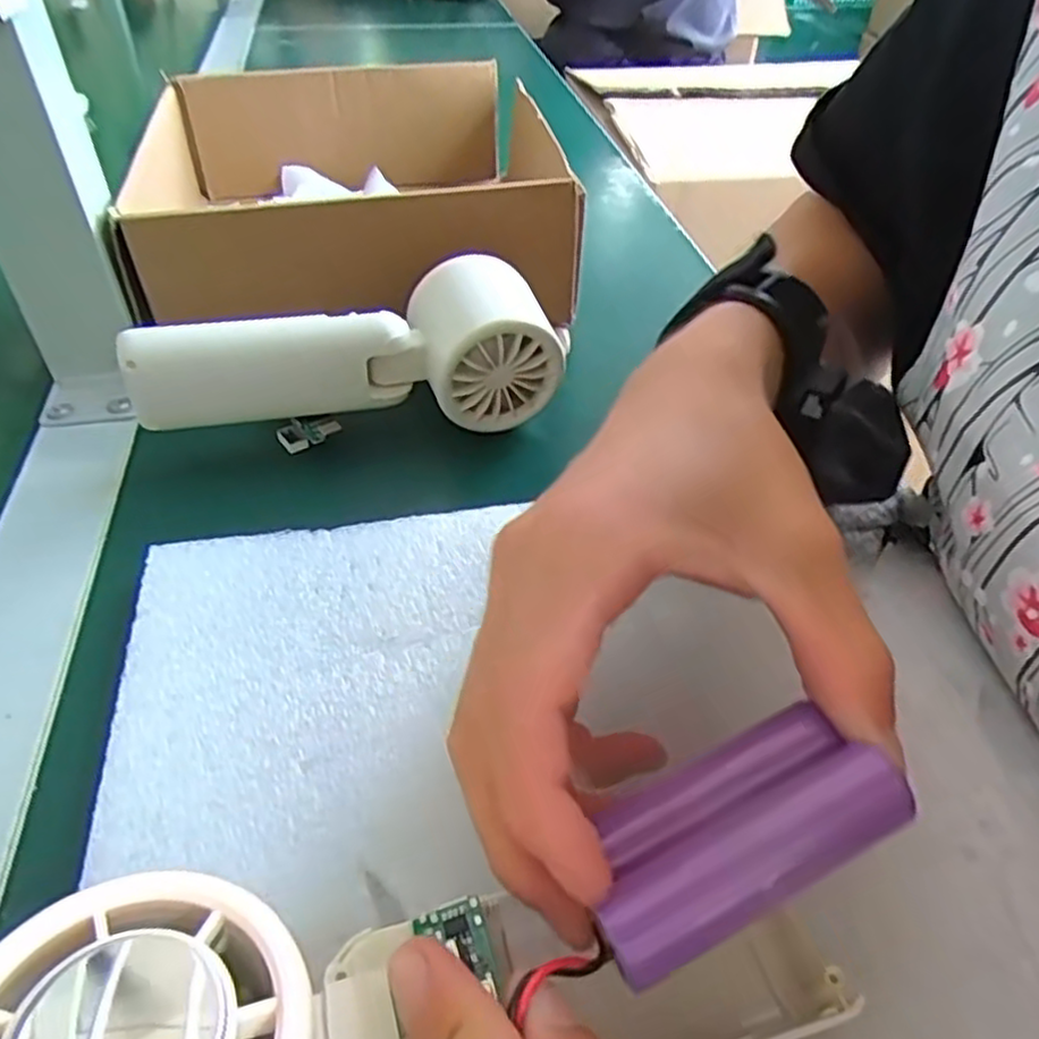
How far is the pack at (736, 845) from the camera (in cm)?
15.8
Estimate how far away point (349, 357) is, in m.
0.285
